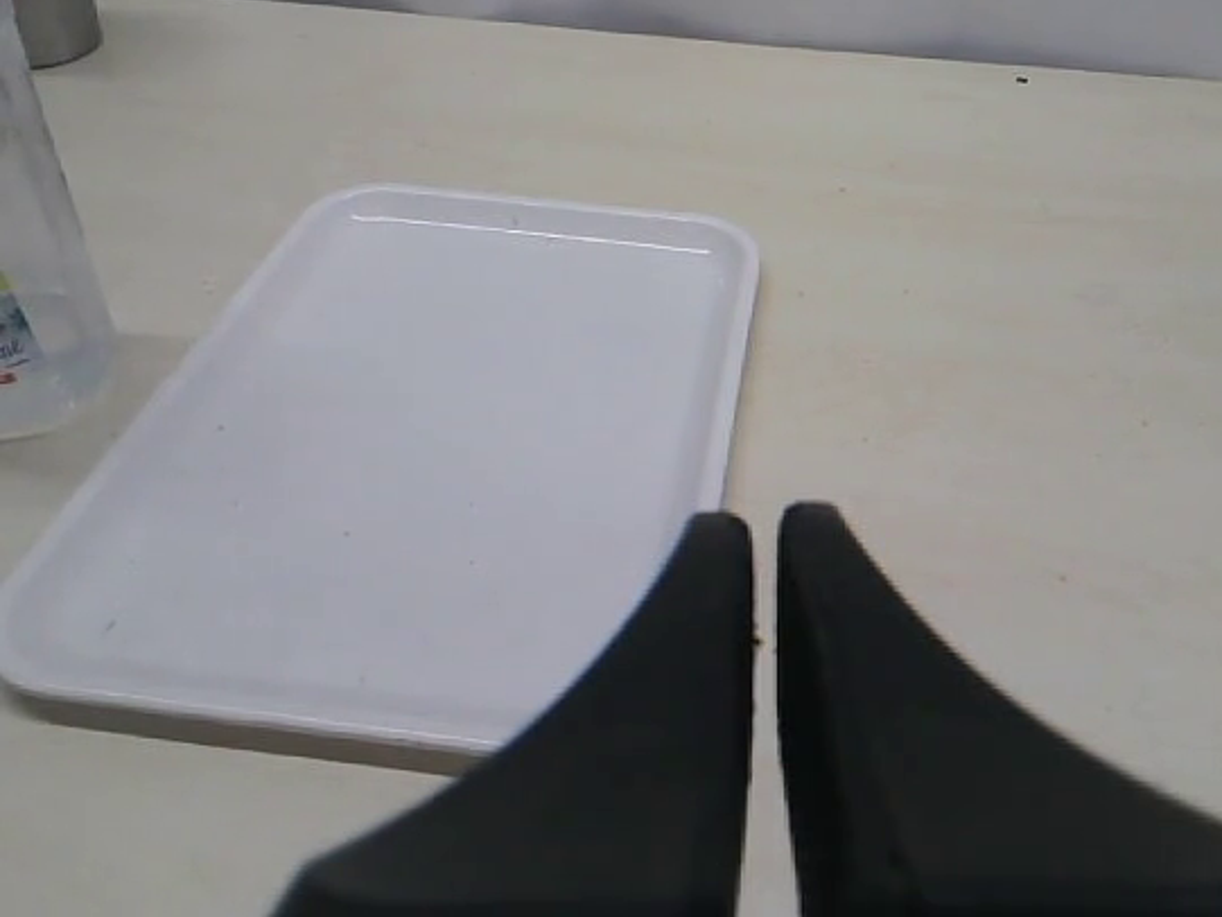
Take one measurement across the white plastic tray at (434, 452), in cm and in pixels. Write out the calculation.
Real size: about 20.8 cm
Edges: (131, 427), (720, 502)
Size in pixels = sqrt((720 - 131)^2 + (502 - 427)^2) = 594 px
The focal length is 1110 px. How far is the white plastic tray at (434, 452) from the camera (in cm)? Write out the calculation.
Depth = focal length * real size / size in pixels = 1110 * 20.8 / 594 = 38.9 cm
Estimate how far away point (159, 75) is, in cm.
63.1
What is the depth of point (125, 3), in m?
0.710
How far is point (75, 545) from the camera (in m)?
0.355
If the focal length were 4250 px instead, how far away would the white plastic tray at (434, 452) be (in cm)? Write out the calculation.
Depth = focal length * real size / size in pixels = 4250 * 20.8 / 594 = 148.8 cm
